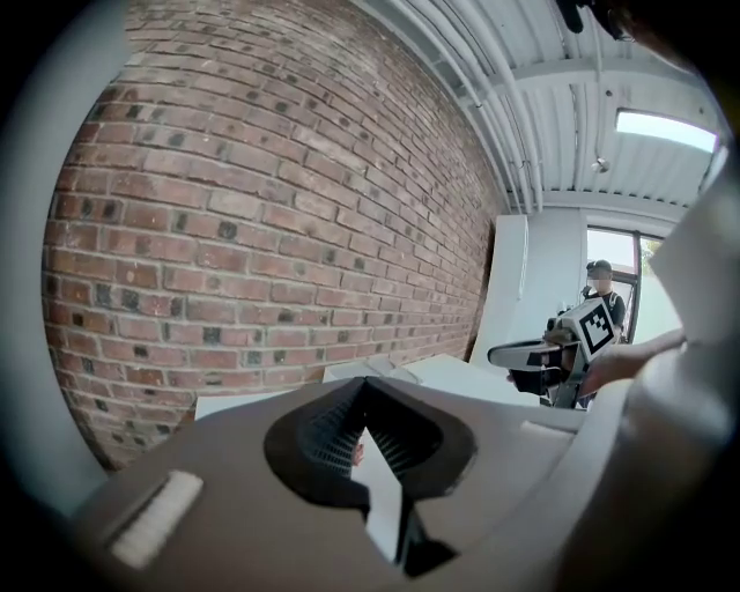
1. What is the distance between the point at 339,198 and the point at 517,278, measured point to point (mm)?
1469
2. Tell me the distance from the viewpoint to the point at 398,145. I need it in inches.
21.6
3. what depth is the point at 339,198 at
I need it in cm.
45.4
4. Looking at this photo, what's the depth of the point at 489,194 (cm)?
129.9
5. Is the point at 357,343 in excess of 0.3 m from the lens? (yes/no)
yes
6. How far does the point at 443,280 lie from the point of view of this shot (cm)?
89.7
